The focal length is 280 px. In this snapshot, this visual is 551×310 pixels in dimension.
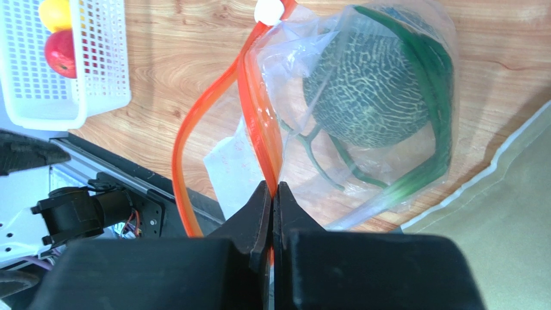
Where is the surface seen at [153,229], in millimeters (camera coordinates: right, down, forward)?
(-217, 139, 509)

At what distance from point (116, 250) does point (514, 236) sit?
255 mm

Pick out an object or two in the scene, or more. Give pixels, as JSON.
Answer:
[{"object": "yellow fruit", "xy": [55, 13]}, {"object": "grey-green leafy ball", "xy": [368, 90]}, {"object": "white slider", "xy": [269, 10]}]

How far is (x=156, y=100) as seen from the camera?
0.475m

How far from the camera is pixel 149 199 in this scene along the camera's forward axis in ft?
1.639

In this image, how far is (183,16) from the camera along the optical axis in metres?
0.423

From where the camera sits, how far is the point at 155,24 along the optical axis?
45.4 cm

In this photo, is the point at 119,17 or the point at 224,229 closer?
the point at 224,229

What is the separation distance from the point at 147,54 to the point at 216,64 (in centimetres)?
15.2

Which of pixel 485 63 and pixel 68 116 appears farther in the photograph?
pixel 68 116

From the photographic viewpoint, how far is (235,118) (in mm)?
402

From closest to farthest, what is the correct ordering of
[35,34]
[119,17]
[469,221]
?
[469,221]
[119,17]
[35,34]

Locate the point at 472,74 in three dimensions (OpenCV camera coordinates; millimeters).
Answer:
(191, -76, 262)

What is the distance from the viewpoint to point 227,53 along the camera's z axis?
1.290 ft

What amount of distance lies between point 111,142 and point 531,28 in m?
0.638

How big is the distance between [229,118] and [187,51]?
0.421 ft

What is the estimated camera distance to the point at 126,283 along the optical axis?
3.1 cm

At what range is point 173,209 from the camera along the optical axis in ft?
1.583
